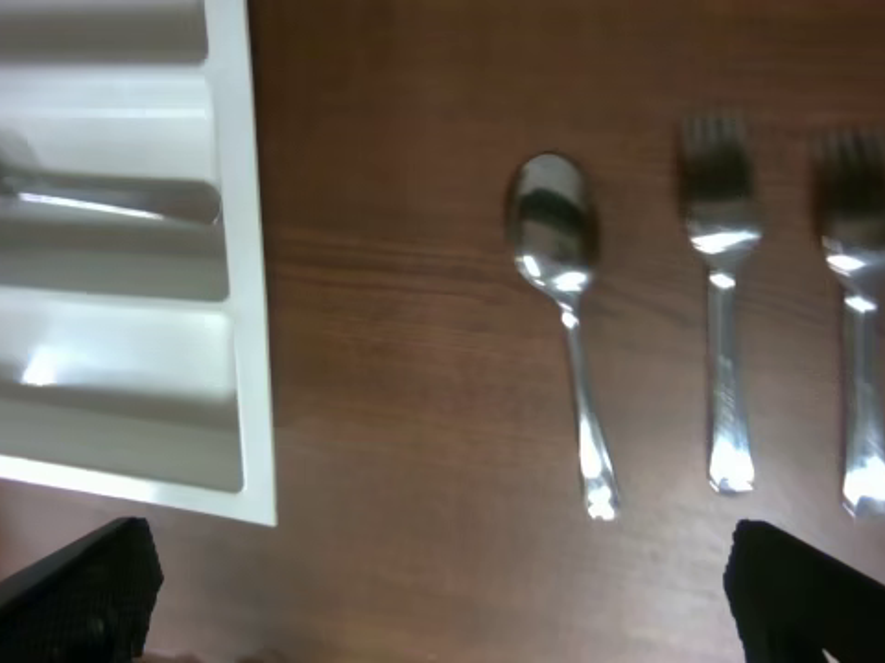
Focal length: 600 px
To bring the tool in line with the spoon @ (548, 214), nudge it right.
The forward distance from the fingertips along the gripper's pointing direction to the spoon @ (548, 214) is 21 cm.
